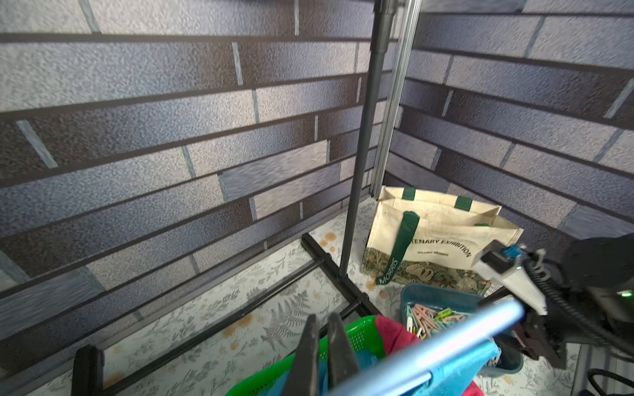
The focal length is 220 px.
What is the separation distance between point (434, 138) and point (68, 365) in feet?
3.639

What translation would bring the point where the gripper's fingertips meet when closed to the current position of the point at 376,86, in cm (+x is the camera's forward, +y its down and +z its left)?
(26.6, -21.8, -9.1)

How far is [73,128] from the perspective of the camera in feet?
1.144

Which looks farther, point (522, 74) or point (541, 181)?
point (541, 181)

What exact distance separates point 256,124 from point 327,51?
0.263 metres

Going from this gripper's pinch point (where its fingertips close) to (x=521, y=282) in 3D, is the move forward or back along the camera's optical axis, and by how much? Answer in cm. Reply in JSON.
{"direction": "forward", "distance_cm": 19.6}

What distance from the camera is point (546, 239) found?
2.018ft

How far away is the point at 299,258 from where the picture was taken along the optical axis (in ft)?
2.341

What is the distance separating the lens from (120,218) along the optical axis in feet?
1.460

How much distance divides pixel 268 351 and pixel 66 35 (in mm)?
622

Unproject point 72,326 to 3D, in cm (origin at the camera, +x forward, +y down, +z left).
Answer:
(47.5, 26.0, 53.0)

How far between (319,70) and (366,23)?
0.199 m

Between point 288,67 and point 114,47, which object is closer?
point 114,47

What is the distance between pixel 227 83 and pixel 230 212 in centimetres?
30.3

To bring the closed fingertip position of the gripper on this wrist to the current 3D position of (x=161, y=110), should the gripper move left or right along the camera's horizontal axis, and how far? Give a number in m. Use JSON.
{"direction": "left", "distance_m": 0.295}

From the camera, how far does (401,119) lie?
0.844m

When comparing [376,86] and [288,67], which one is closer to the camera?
[376,86]

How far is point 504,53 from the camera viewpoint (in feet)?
1.843

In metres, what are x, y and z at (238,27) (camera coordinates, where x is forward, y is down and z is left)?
(0.437, -0.311, 0.161)

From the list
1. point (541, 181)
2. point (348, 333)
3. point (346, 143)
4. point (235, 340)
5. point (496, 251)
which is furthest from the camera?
point (346, 143)

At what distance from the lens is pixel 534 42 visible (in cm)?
51.5

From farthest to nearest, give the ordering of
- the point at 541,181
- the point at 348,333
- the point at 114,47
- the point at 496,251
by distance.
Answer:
the point at 541,181
the point at 348,333
the point at 114,47
the point at 496,251

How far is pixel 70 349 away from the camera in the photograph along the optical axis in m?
0.490

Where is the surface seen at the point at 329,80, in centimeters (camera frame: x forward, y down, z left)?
(63.5, -30.9, -2.6)

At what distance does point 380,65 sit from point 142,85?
399 millimetres

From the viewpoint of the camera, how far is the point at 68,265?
16.66 inches

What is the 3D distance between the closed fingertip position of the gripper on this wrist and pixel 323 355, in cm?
39.9
